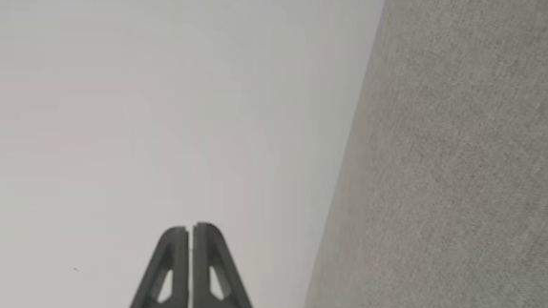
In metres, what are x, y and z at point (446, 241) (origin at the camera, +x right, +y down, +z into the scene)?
(0.085, 0.044, 0.258)

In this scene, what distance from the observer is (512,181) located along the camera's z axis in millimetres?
214

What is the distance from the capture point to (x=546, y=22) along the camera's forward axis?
20.1 cm

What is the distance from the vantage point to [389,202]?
32.2 cm

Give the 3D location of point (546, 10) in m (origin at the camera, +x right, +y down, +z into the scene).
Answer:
(0.103, -0.055, 0.201)

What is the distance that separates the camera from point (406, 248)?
0.297 meters

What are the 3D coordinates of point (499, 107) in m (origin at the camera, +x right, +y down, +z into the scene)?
(0.096, -0.020, 0.224)

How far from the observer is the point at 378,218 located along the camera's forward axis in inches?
13.35

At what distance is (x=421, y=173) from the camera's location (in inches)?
11.19

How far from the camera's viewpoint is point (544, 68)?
0.660 feet

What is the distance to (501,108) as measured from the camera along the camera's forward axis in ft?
0.731

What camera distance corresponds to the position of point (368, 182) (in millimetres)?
363
